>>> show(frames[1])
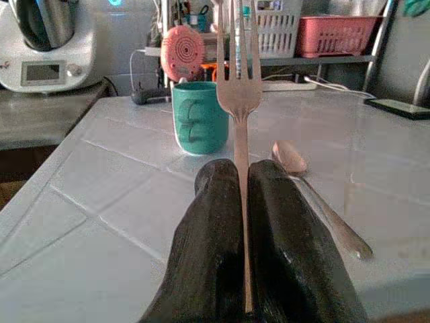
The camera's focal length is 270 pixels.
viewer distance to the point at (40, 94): 816mm.
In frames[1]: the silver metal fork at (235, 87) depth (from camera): 130mm.
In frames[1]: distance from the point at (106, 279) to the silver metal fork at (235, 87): 159mm.
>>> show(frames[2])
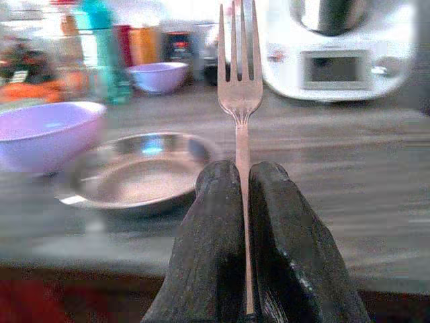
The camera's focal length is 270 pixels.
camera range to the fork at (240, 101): 125mm.
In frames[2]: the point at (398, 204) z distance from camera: 245mm.
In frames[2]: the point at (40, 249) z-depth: 223mm.
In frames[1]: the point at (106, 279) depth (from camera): 191mm.
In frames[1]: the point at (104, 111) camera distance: 633mm.
